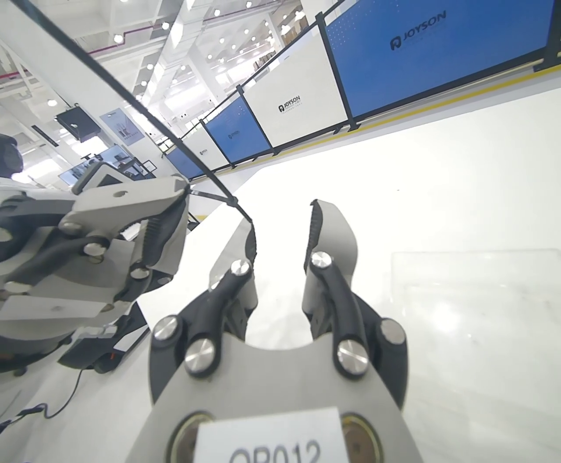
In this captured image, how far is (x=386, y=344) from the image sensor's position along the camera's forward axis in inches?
2.60

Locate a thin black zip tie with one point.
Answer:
(145, 113)

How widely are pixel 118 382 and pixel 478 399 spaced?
1988 mm

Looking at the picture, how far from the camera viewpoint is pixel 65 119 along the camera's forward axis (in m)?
3.144

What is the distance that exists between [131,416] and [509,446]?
1.710 m

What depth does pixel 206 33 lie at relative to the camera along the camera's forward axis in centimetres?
536.6

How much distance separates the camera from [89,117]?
3247mm

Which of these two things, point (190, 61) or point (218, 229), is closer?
point (218, 229)

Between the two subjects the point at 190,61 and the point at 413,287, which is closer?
the point at 413,287

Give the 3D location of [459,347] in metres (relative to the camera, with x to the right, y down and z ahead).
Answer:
(0.128, 0.093, 0.144)

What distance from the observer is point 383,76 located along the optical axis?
1.772 metres

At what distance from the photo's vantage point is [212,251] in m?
0.458

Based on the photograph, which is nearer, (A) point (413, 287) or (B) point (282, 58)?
(A) point (413, 287)

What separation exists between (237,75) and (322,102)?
5240mm

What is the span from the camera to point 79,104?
318.1 cm

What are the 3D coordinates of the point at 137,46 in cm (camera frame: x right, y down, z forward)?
(-383.2, -456.0, 508.6)

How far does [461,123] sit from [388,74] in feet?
6.310

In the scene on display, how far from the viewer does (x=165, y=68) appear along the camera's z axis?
18.356ft

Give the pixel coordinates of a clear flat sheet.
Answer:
(474, 281)
